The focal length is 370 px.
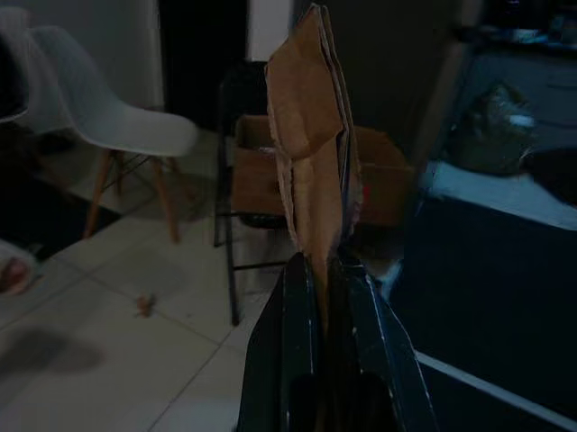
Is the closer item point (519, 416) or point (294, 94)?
point (294, 94)

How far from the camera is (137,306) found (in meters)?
1.117

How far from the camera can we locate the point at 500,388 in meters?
0.982

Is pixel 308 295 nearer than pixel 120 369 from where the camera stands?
Yes

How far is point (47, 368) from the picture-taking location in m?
0.917

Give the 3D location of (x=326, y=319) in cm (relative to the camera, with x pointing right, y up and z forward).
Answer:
(0.8, -2.5, 9.0)

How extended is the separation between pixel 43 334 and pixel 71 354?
0.353 ft

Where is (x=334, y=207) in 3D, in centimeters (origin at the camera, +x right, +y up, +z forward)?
(1.1, 0.2, 10.2)

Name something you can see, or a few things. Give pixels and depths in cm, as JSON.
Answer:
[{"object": "cardboard", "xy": [309, 143], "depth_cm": 11.3}]

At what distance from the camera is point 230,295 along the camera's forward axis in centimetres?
110.7

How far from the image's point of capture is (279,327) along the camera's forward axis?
7.8 centimetres

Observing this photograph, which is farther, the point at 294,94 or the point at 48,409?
the point at 48,409

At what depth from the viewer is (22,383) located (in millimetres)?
883

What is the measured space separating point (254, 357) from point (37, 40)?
1.340m

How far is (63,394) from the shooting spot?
34.44 inches

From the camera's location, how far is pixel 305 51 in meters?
0.118

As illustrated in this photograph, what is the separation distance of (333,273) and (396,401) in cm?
3.6

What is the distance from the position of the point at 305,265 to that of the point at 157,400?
0.966 metres
